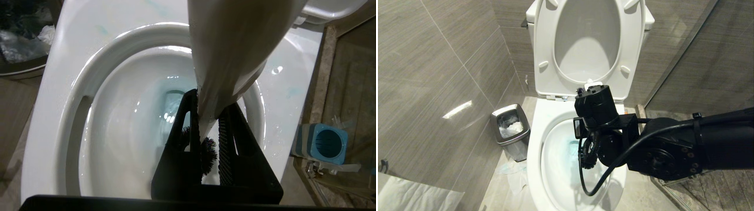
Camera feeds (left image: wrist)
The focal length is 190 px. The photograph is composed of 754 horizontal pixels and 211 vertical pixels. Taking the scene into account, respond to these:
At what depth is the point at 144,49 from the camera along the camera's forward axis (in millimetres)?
339

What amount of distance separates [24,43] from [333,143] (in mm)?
831

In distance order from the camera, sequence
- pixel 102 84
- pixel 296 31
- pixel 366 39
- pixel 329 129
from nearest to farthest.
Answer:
pixel 296 31 < pixel 102 84 < pixel 329 129 < pixel 366 39

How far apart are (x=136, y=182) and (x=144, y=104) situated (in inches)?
6.41

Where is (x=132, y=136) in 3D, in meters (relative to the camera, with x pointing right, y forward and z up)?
(-0.117, 0.400, -0.067)

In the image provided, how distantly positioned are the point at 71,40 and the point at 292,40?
0.33 m

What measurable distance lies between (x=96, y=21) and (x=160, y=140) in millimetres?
263

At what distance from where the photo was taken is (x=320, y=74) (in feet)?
2.19

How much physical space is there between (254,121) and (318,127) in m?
0.34

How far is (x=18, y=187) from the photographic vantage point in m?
0.61

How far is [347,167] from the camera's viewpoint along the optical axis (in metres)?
0.51

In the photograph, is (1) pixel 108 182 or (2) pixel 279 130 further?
(1) pixel 108 182

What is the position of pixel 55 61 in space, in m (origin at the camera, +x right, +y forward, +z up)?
(-0.189, 0.269, 0.061)

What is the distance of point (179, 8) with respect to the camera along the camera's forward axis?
29.0 centimetres

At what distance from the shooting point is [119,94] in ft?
1.22

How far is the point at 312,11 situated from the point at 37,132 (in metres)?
0.41

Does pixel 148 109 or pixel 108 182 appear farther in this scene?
pixel 148 109

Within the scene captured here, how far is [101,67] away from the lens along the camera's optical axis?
0.30m

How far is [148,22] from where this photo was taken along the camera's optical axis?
0.935 feet

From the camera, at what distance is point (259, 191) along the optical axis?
6.8 cm

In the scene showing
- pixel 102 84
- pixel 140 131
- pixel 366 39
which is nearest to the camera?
pixel 102 84

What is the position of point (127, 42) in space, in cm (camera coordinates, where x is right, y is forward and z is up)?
(-9.4, 29.5, 9.8)
